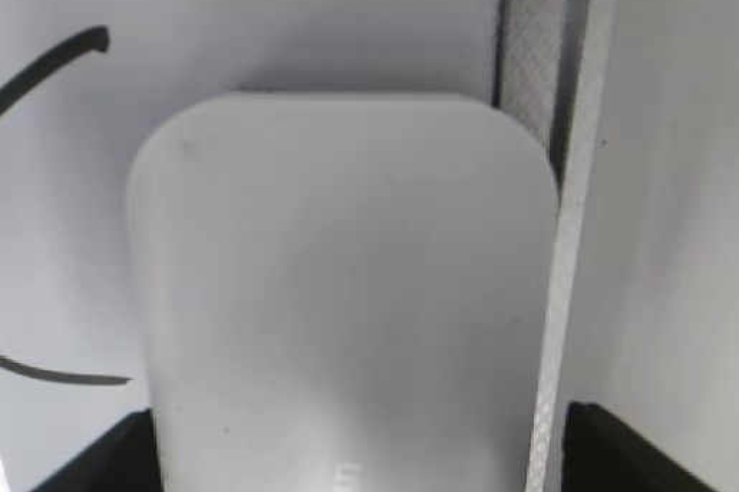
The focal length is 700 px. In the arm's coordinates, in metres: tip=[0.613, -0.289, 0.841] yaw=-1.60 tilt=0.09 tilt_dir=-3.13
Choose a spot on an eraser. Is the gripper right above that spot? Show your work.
Eraser: pixel (339, 350)
Where the gripper would land: (363, 456)
Gap right in the image ≈ -0.004 m
Gap up in the image ≈ 0.024 m
Image right, in the arm's axes = (cos(yaw), sin(yaw)) = (cos(-1.60), sin(-1.60)) = (-0.029, -1.000)
Image up, in the arm's axes = (-sin(yaw), cos(yaw)) = (1.000, -0.029)
Move = gap right × image right + gap up × image up = -0.004 × (-0.029, -1.000) + 0.024 × (1.000, -0.029) = (0.024, 0.003) m
New position = tip + move = (0.613, -0.289) + (0.024, 0.003) = (0.637, -0.286) m
Distance to move = √(0.024² + 0.003²) = 0.024 m
Lined up (within 0.02 m)? 0.024 ≥ 0.02, so no
